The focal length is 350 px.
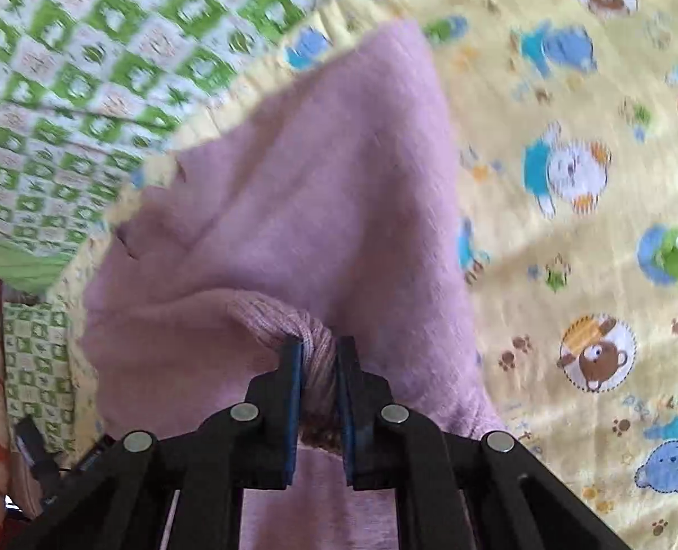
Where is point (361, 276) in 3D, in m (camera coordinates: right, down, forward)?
(0.009, 0.001, 0.133)

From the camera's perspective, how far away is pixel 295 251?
0.156m

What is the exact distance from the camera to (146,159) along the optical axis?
0.306m

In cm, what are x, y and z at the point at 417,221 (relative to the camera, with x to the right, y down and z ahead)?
(2.7, -1.8, 11.8)

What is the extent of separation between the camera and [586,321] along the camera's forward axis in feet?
0.337

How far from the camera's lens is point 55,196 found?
336mm

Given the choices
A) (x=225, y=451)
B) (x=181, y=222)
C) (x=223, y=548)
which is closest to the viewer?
(x=223, y=548)

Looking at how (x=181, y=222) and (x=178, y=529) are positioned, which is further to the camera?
(x=181, y=222)

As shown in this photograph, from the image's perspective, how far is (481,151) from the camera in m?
0.124

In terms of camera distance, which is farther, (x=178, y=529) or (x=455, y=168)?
(x=455, y=168)

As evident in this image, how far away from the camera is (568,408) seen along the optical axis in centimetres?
10.4

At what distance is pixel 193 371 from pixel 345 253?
103 millimetres

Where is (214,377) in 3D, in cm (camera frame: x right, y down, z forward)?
(-6.3, 5.3, 16.4)

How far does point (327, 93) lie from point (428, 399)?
130 millimetres

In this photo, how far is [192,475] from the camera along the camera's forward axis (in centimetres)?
5.6

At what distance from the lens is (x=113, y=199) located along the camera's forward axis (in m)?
0.363

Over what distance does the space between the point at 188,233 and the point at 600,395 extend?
23.8 cm

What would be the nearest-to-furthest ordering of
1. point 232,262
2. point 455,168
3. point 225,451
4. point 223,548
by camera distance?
point 223,548
point 225,451
point 455,168
point 232,262

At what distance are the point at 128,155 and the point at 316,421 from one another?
34.7 cm

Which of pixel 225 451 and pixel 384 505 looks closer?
pixel 225 451

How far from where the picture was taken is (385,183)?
0.418 feet

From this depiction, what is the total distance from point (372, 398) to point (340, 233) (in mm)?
75

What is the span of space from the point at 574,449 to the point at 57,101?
0.423 meters
